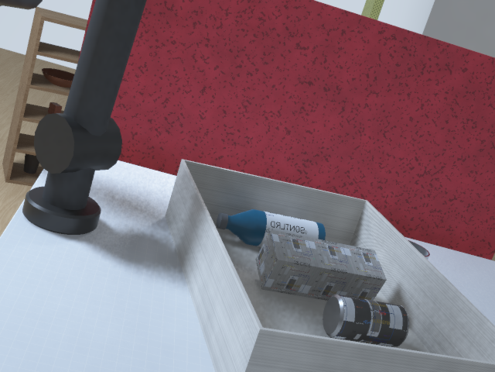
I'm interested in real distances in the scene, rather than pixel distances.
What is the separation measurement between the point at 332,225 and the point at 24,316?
2.410 feet

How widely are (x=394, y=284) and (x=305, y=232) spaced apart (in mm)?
190

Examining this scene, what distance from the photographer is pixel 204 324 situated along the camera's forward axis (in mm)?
1023

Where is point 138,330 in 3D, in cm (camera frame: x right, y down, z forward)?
(-14.7, 19.5, 97.7)

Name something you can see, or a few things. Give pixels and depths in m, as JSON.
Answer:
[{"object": "bottle", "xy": [261, 223], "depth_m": 1.353}]

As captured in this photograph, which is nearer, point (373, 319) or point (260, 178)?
point (373, 319)

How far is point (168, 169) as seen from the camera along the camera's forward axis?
174.1 cm

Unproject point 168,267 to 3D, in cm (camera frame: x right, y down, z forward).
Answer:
(-12.9, 13.4, 119.0)

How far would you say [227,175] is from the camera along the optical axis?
4.579 ft

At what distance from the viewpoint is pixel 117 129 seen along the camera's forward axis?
121.4 centimetres

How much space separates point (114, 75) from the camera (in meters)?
1.14

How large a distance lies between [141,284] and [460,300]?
1.628ft

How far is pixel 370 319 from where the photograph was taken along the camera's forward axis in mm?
1105

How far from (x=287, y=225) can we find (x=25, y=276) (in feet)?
1.73

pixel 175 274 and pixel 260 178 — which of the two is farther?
pixel 260 178

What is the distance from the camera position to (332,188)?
1789mm

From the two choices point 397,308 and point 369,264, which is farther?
point 369,264

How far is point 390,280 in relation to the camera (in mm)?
1336
